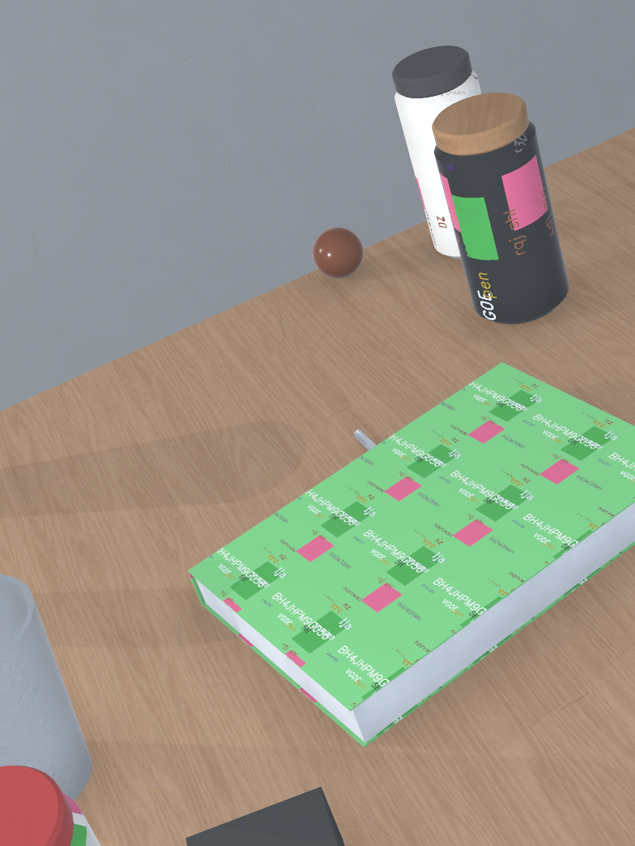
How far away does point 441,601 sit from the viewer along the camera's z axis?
80.1 centimetres

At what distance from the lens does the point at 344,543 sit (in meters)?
0.863

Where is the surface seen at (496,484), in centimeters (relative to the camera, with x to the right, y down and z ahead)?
(10.3, 3.6, 86.8)

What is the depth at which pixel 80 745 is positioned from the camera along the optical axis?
798 millimetres

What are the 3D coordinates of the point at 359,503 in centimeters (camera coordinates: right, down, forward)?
(2.5, 4.8, 89.0)

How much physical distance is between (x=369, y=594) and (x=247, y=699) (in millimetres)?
88

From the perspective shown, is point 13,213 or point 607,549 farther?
point 13,213

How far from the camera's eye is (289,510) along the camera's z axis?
90.3 centimetres

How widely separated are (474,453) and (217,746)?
0.766 ft

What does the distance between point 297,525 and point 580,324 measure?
0.886 feet

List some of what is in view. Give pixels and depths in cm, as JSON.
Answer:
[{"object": "jar", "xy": [500, 207], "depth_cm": 99.3}, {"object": "ball", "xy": [338, 252], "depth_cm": 114.7}]

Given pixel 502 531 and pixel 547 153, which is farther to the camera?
pixel 547 153

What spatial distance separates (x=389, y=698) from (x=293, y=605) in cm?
8.8

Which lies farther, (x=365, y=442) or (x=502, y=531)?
(x=365, y=442)

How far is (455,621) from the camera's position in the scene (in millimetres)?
786

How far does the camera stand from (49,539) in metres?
0.998

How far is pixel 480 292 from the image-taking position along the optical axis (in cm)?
104.3

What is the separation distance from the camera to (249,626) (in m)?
0.842
